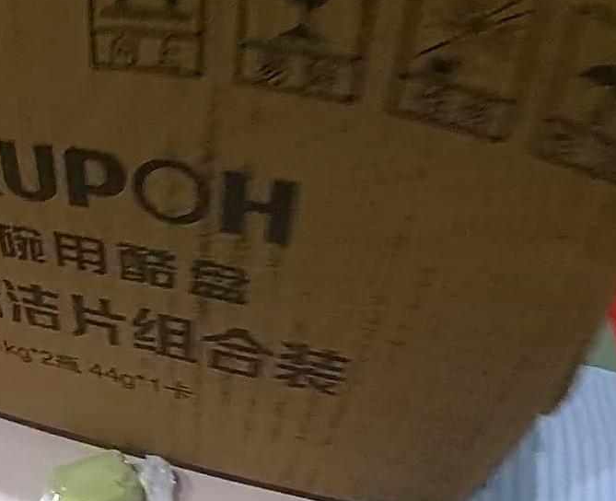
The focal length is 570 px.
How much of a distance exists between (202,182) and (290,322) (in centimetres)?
3.1

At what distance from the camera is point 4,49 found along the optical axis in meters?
0.08

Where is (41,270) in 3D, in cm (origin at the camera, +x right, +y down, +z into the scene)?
(-5.2, 0.3, 10.4)

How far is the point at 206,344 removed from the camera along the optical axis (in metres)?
0.11

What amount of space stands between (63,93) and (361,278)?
5.6 cm

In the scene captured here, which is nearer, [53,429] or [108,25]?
[108,25]

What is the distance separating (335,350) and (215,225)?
0.110ft

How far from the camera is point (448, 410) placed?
113mm

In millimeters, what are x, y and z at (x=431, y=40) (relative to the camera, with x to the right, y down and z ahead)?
(17, -28, 71)

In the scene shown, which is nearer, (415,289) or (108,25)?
(108,25)

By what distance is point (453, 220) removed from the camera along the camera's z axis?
3.39 inches

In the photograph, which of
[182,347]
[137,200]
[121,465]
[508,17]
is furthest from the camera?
[121,465]

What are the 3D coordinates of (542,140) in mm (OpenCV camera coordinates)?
(34, -17, 76)

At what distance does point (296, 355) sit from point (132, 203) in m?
0.04

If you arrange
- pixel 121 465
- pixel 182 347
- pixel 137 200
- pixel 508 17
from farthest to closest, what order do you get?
1. pixel 121 465
2. pixel 182 347
3. pixel 137 200
4. pixel 508 17

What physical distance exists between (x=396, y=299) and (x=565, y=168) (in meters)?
0.04

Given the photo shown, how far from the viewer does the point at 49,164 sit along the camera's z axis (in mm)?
88

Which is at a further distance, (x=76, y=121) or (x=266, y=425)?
(x=266, y=425)

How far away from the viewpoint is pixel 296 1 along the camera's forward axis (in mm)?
70

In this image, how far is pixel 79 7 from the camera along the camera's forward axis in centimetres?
7.2

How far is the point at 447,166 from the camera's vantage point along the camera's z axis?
3.19 inches

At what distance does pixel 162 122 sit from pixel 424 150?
0.04 m

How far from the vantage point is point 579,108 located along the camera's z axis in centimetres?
7.2
